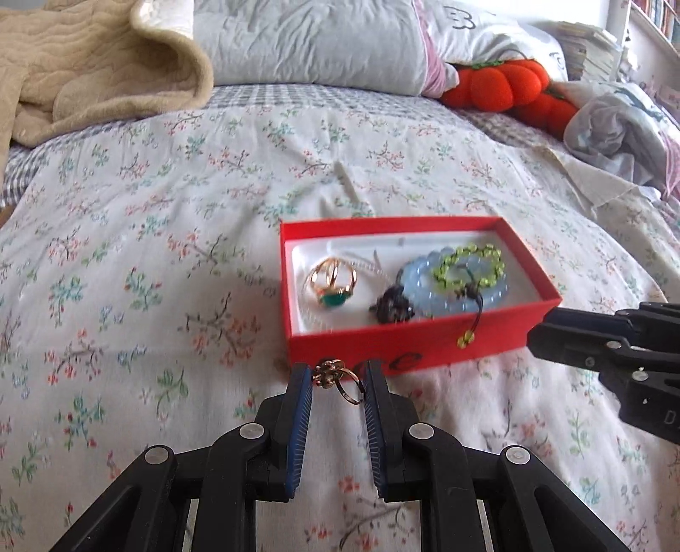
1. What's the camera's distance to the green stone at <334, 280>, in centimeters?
18.4 centimeters
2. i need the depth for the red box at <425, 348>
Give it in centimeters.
17.8 centimeters
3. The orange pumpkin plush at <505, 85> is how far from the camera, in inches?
24.5 inches
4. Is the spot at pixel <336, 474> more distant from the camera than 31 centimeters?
no
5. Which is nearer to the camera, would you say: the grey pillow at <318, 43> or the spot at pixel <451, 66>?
the grey pillow at <318, 43>
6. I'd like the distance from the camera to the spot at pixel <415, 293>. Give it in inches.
7.6 inches
